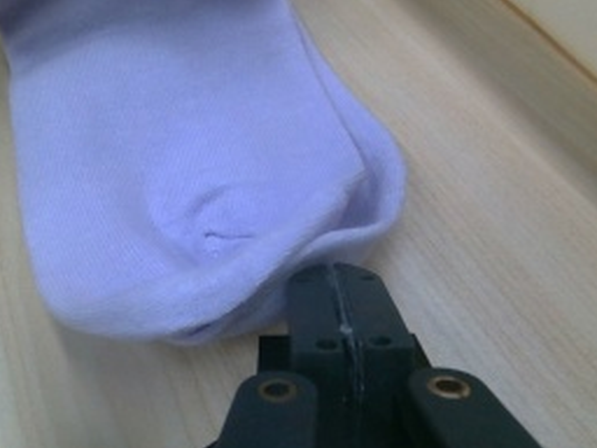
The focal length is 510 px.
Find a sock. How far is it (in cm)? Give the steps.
Pixel: (208, 166)
Opposite edges: (19, 189), (346, 93)
Span in pixels = √((346 − 19)² + (189 − 93)²) = 341 px
True span ≈ 7.5 cm
Distance from the camera = focal length × true span ÷ span in pixels = 510 × 7.5 ÷ 341 = 11.2 cm
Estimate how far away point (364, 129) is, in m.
0.110
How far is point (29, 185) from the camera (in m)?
0.104
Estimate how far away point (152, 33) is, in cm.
13.0
